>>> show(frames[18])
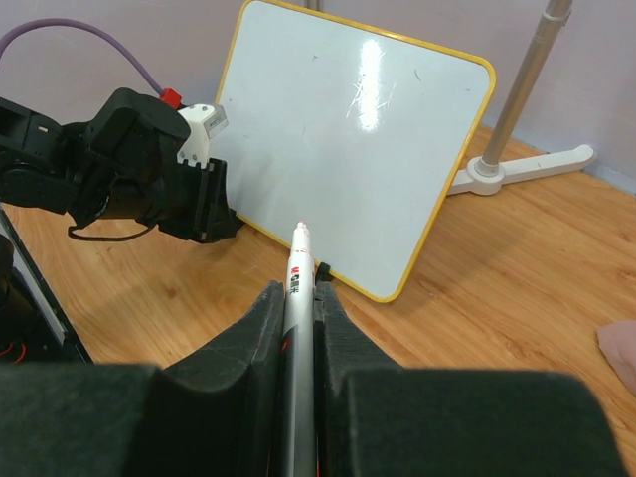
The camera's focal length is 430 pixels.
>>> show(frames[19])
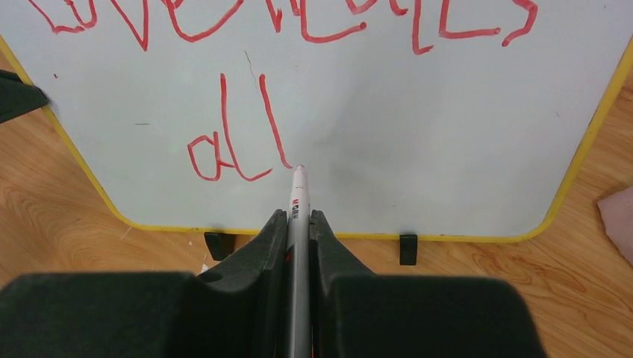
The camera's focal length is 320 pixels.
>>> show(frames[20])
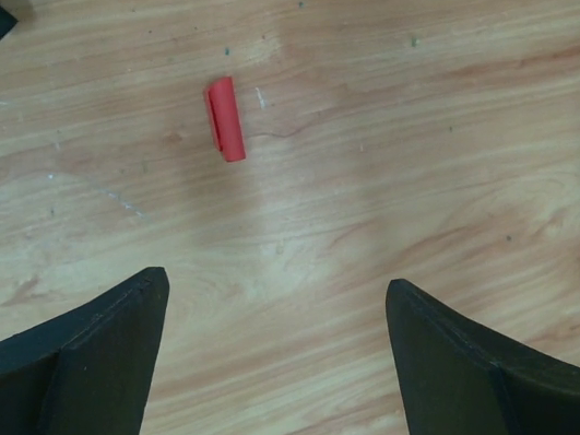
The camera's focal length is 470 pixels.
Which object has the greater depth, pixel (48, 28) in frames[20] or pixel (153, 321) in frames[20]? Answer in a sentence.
Measured from the camera, the farther of pixel (48, 28) in frames[20] and pixel (153, 321) in frames[20] is pixel (48, 28) in frames[20].
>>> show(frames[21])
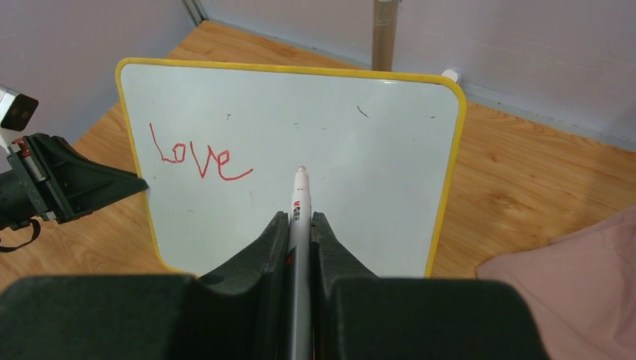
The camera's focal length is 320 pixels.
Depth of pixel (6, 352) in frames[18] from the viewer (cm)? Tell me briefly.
Pixel (6, 352) in frames[18] sits 48.4 cm from the camera.
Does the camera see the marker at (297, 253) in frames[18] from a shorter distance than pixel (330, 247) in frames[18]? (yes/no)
yes
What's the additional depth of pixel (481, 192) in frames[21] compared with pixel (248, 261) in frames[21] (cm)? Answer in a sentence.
From the camera, pixel (481, 192) in frames[21] is more distant than pixel (248, 261) in frames[21] by 36.1 cm.
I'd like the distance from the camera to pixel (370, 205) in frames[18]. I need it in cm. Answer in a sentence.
From the lens, pixel (370, 205) in frames[18] is about 48.5 cm away.
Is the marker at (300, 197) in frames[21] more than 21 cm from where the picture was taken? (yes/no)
no
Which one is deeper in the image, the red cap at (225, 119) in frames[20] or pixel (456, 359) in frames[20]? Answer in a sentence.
Looking at pixel (456, 359) in frames[20] and the red cap at (225, 119) in frames[20], the one further back is the red cap at (225, 119) in frames[20].
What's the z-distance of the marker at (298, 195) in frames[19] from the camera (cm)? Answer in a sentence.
The camera's distance to the marker at (298, 195) in frames[19] comes out to 15.6 cm.
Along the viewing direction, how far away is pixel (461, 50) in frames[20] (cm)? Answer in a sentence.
Pixel (461, 50) in frames[20] appears at a camera distance of 27.0 cm.
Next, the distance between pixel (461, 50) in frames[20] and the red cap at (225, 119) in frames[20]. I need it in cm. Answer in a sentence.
Measured point to point, pixel (461, 50) in frames[20] and the red cap at (225, 119) in frames[20] are 14.1 cm apart.
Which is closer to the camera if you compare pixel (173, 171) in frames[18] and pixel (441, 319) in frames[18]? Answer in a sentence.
Between pixel (173, 171) in frames[18] and pixel (441, 319) in frames[18], the one more in the foreground is pixel (173, 171) in frames[18].
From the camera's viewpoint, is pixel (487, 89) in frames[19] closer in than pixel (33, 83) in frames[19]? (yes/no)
yes
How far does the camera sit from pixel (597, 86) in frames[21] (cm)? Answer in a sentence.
The z-distance from the camera to pixel (597, 86) in frames[21] is 43.0 cm.
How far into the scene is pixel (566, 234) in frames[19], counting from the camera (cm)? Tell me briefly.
Pixel (566, 234) in frames[19] sits 25.6 cm from the camera.
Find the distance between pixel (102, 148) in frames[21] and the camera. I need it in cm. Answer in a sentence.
The photo places pixel (102, 148) in frames[21] at a depth of 62.7 cm.
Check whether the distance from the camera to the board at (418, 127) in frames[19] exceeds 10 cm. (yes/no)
yes
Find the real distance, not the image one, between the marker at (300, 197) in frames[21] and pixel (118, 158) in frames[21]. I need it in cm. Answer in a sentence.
From the marker at (300, 197) in frames[21] to pixel (118, 158) in frames[21] it is 57.6 cm.
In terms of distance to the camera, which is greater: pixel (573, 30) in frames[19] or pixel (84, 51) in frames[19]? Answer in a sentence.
Out of pixel (573, 30) in frames[19] and pixel (84, 51) in frames[19], the one further from the camera is pixel (84, 51) in frames[19].
